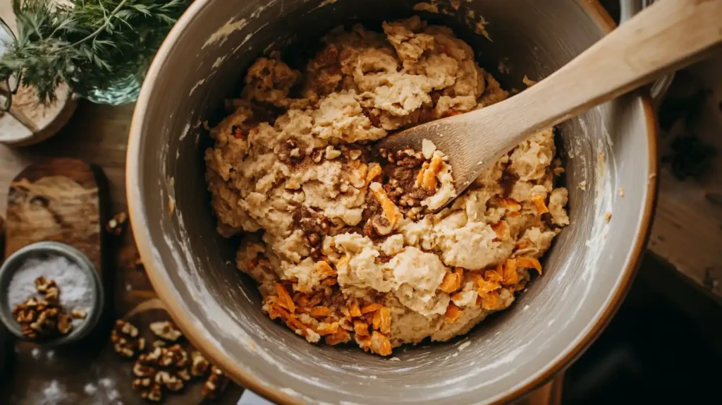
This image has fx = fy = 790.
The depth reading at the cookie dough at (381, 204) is 406 millimetres.
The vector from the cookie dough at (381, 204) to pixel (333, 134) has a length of 44 millimetres.
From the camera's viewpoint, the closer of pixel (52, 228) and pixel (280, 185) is pixel (280, 185).
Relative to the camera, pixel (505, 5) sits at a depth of 401 millimetres.
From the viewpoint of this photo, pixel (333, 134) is 407 millimetres away.
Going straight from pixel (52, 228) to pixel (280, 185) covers 165 millimetres.
